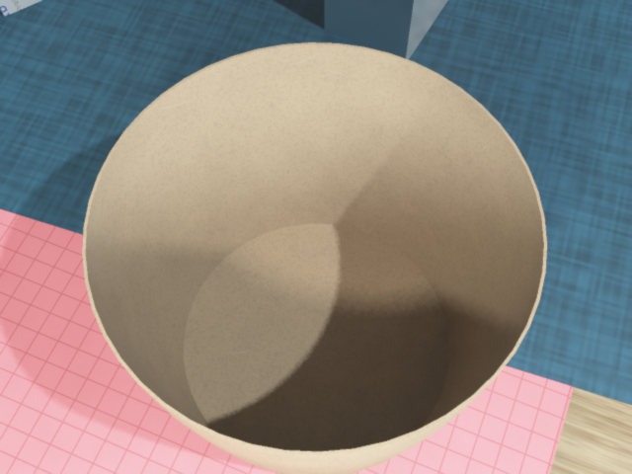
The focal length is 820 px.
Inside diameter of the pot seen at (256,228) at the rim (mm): 157
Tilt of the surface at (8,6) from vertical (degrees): 0
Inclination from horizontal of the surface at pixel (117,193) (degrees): 85
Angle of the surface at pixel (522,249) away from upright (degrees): 6
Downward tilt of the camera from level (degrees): 63
